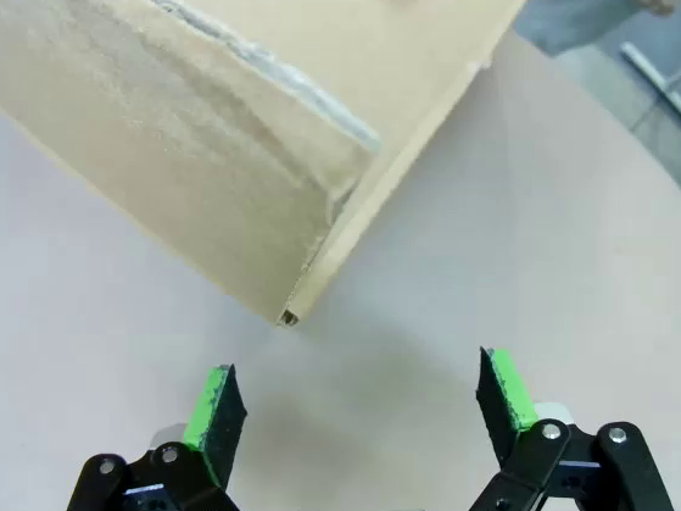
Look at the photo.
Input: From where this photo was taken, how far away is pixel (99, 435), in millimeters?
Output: 219
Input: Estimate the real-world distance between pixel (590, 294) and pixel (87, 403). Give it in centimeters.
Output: 33.0
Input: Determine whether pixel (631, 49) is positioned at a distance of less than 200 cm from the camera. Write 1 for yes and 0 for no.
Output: 1
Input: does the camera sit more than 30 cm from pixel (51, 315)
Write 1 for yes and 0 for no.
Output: 0
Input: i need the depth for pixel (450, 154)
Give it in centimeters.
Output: 26.9
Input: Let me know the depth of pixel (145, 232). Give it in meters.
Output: 0.238
